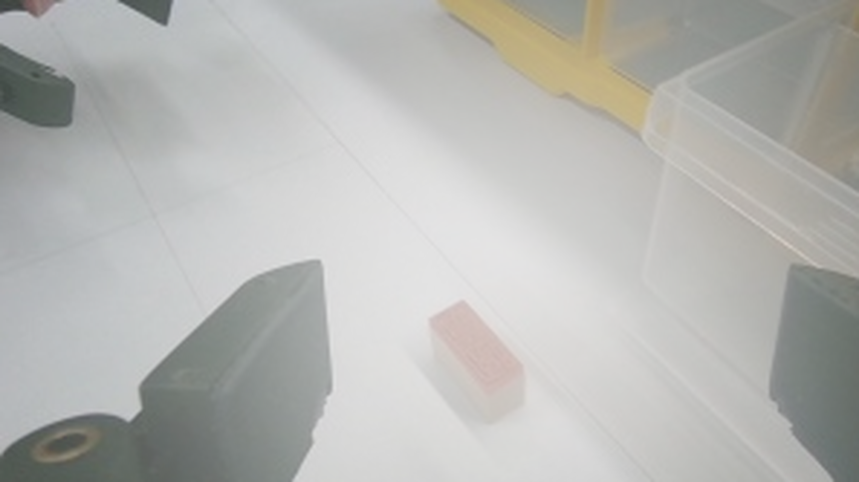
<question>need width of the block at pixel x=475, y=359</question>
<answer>0.8 inches</answer>
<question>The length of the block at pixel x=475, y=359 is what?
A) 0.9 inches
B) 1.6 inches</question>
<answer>B</answer>
